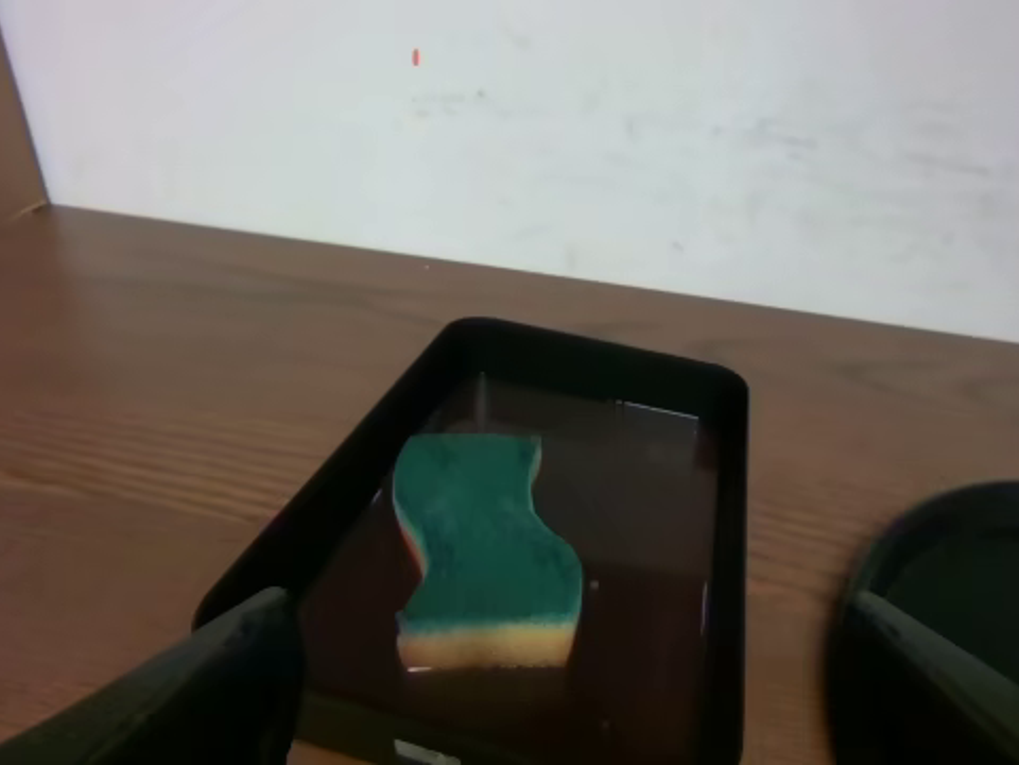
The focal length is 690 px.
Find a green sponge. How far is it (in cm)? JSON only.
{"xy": [491, 608], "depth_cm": 26.1}
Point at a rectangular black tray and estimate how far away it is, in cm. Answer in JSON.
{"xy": [533, 360], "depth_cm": 44.6}
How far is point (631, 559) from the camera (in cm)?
33.0
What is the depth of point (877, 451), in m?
0.434
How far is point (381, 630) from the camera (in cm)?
28.1
